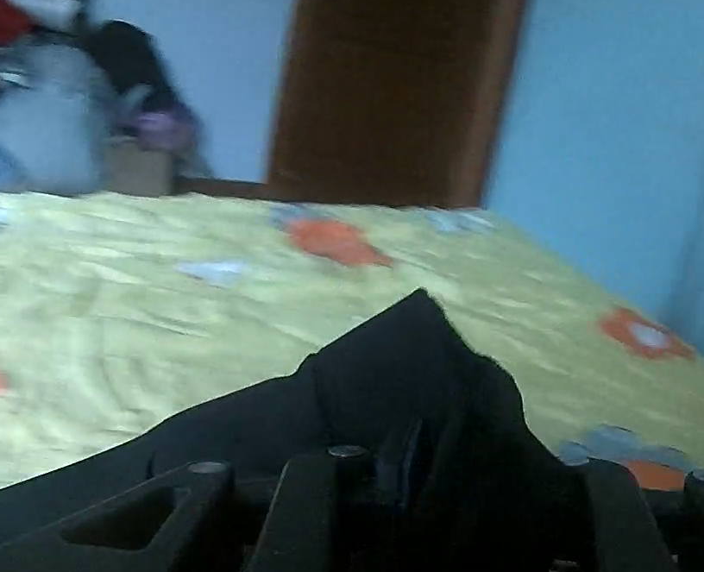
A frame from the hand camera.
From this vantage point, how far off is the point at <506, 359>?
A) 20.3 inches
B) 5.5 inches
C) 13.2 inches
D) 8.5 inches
A) 20.3 inches
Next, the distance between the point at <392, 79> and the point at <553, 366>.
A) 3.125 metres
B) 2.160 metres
B) 2.160 metres
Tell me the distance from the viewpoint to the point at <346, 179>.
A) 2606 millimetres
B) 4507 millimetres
A) 2606 millimetres
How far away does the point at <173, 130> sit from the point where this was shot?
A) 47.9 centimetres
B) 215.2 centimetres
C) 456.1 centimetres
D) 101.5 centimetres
B) 215.2 centimetres
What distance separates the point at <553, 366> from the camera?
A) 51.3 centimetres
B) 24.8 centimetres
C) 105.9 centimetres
A) 51.3 centimetres
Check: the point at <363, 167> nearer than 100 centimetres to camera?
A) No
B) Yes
A) No
